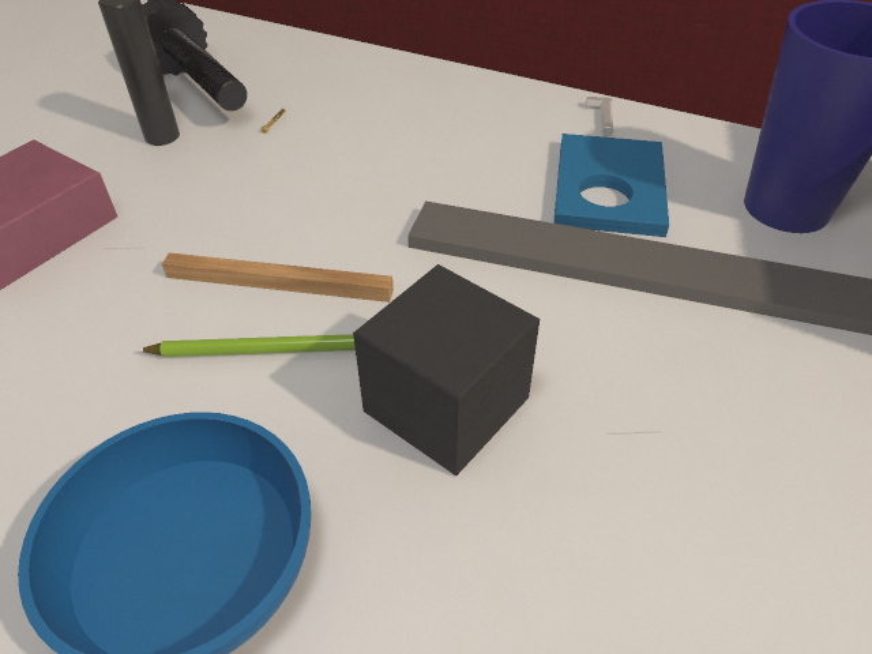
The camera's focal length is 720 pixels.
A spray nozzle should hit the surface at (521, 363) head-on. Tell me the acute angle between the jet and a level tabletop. Around 0°
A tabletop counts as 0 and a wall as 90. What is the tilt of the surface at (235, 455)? Around 66°
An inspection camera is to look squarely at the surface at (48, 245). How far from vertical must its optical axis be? Around 90°
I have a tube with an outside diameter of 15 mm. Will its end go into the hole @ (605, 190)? Yes
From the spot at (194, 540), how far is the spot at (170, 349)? Around 95 mm
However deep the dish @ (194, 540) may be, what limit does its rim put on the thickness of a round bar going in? Around 89 mm
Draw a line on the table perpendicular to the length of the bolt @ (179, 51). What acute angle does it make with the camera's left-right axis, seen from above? Around 36°
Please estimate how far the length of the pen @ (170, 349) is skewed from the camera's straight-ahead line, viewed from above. Around 88°
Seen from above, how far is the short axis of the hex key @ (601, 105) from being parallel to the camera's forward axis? Around 83°
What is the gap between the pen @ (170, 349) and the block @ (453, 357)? Around 6 mm
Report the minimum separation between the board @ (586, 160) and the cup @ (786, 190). Around 44 mm
